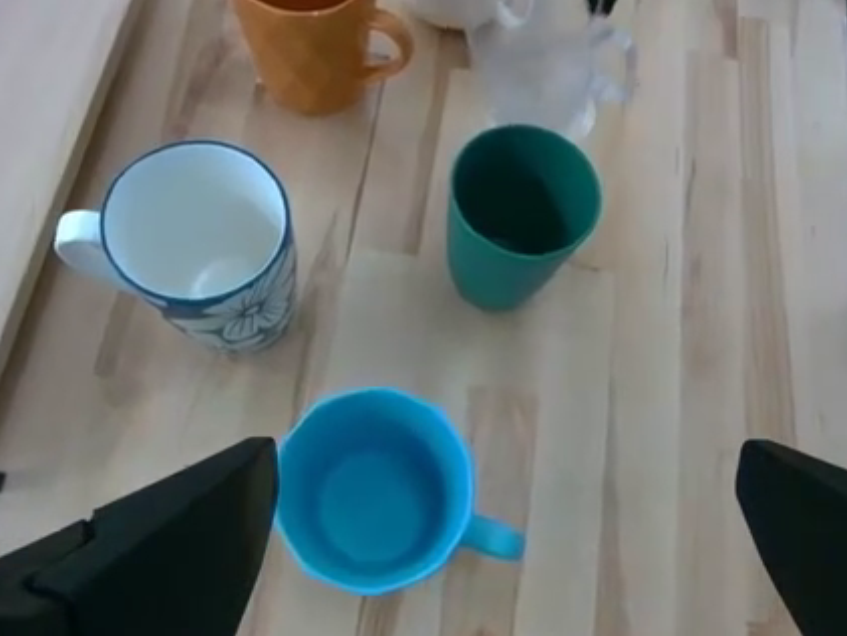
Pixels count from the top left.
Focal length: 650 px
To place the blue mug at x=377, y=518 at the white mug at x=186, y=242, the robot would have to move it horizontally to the left in the image.
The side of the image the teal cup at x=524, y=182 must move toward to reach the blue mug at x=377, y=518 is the left.
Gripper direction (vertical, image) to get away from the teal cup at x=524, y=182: down.
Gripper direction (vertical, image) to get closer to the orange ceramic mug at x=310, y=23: up.
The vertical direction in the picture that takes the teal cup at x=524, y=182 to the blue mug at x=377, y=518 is down.
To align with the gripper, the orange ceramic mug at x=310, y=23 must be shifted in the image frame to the right.
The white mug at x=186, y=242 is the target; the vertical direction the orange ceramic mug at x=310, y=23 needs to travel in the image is down.
